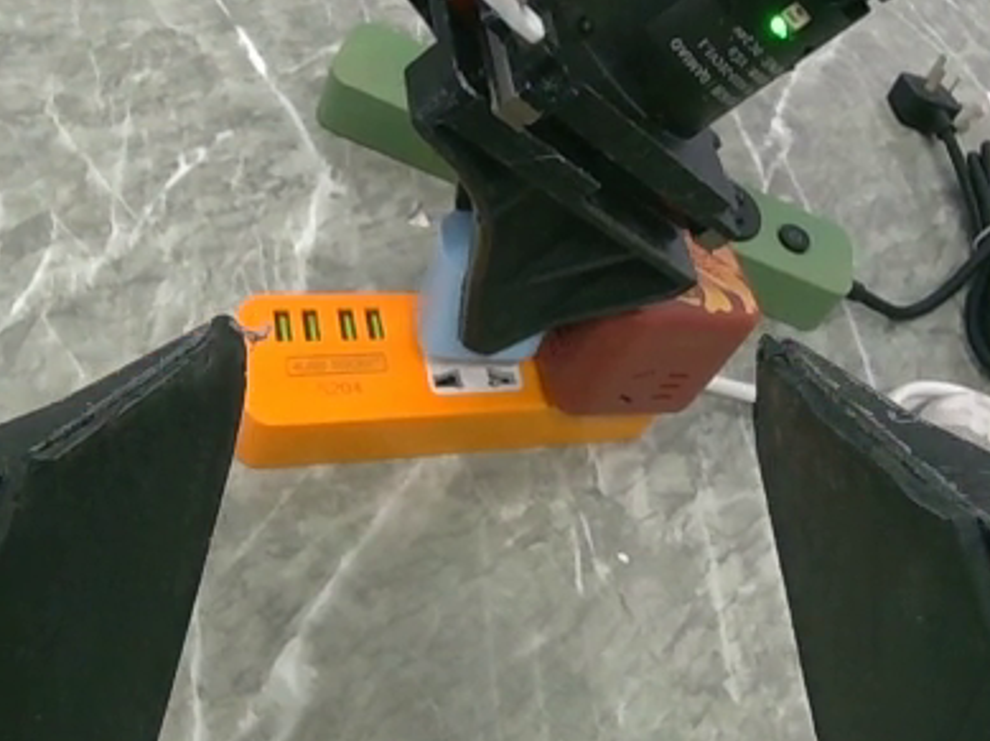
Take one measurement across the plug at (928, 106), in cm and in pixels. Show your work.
True size ≈ 4.2 cm
Opposite edges: (913, 75), (944, 136)
Size in the image = √((944 − 913)² + (136 − 75)²) = 68 px
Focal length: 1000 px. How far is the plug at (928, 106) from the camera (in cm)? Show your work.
Distance = focal length × true size ÷ size in the image = 1000 × 4.2 ÷ 68 = 61.8 cm
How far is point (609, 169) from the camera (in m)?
0.246
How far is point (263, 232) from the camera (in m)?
0.387
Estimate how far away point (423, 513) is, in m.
0.339
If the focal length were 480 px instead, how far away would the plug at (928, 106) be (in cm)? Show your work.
Distance = focal length × true size ÷ size in the image = 480 × 4.2 ÷ 68 = 29.6 cm
